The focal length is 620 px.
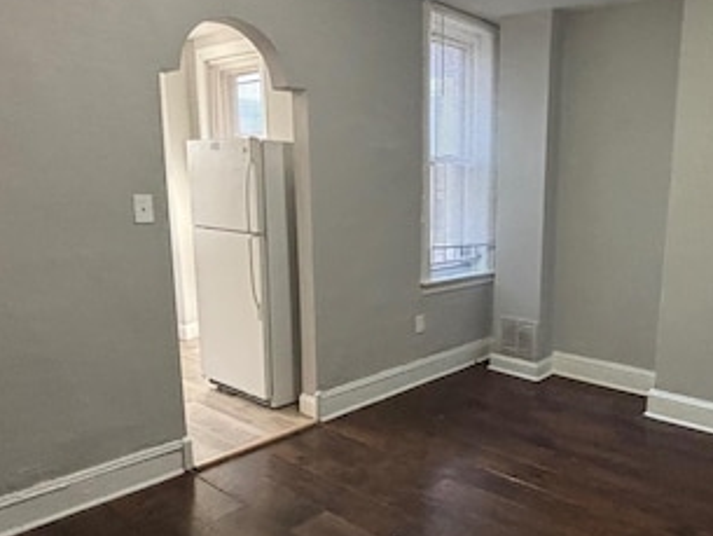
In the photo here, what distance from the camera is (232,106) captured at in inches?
208

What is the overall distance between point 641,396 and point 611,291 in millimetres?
725

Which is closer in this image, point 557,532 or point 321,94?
point 557,532

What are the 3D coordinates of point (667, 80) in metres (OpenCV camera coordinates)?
(1.91, -1.14, 3.49)

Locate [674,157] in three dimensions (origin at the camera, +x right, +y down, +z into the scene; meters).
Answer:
(1.77, -0.61, 3.16)

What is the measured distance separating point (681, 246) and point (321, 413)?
2237mm

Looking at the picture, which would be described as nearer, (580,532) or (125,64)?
(580,532)

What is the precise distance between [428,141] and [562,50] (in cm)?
108

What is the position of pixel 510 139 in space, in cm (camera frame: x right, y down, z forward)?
(111, -88, 418)

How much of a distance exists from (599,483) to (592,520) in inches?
13.3

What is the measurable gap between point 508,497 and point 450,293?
1.83 metres

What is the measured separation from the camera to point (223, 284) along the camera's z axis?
3.88 m

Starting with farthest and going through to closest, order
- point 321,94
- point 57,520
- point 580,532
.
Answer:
point 321,94 → point 57,520 → point 580,532

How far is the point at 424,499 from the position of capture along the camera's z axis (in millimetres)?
2627

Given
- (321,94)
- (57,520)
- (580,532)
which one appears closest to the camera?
(580,532)

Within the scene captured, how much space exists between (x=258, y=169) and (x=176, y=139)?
1937mm

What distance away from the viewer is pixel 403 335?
3973 mm

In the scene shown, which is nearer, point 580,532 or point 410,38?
point 580,532

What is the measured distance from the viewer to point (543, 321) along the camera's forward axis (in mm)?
4153

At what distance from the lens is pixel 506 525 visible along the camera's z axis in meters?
2.38

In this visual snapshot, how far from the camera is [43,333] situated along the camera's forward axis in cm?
267

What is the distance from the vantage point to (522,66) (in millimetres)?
4060

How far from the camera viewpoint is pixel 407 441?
10.6 ft
